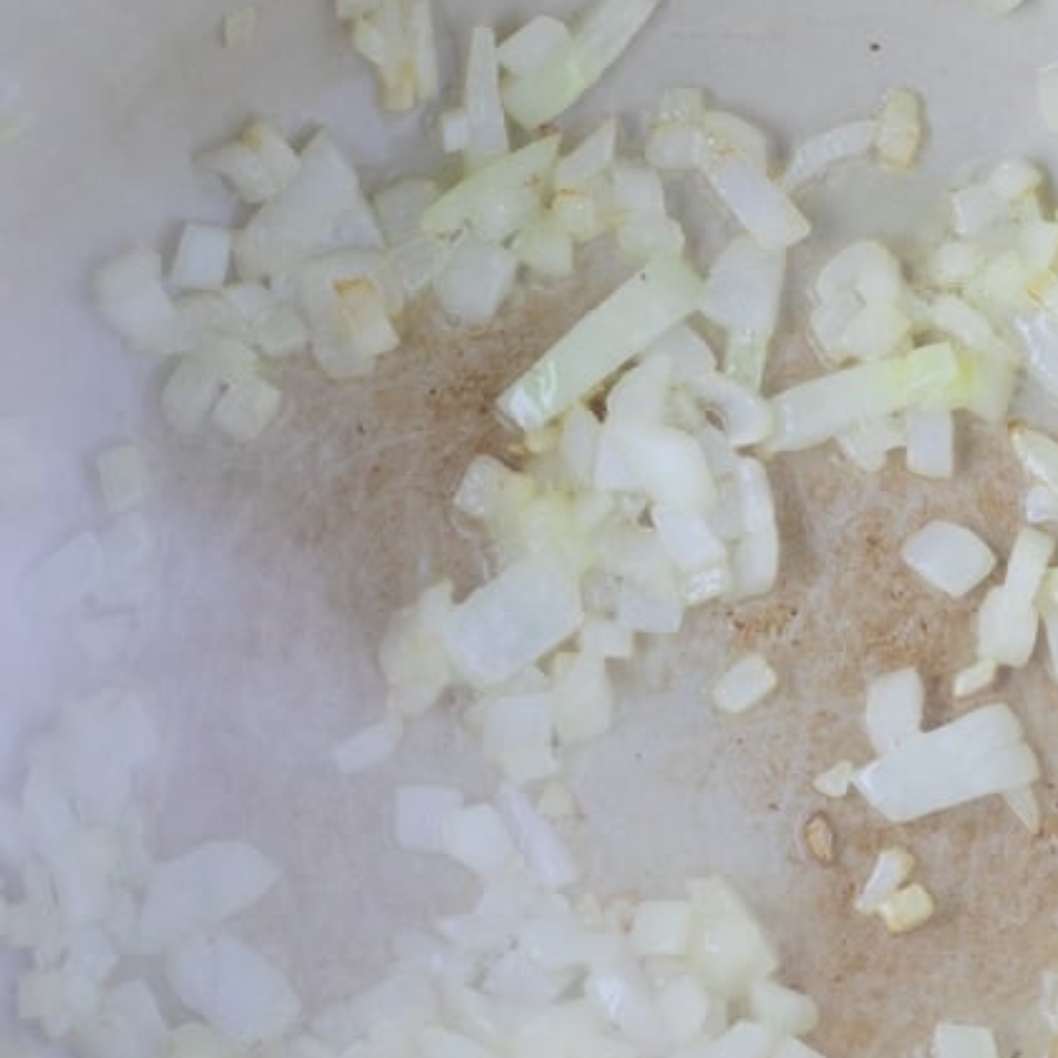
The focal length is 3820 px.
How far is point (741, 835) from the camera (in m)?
0.558
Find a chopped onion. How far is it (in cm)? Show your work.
Location: (603, 341)
Endpoints: (510, 419), (688, 268)
Size in pixels = √((688 - 510)² + (419 - 268)²) = 233 px
True size ≈ 3.4 cm
Distance = focal length × true size / size in pixels = 3820 × 3.4 / 233 = 55.7 cm
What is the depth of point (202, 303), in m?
0.554
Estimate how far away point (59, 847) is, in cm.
54.0
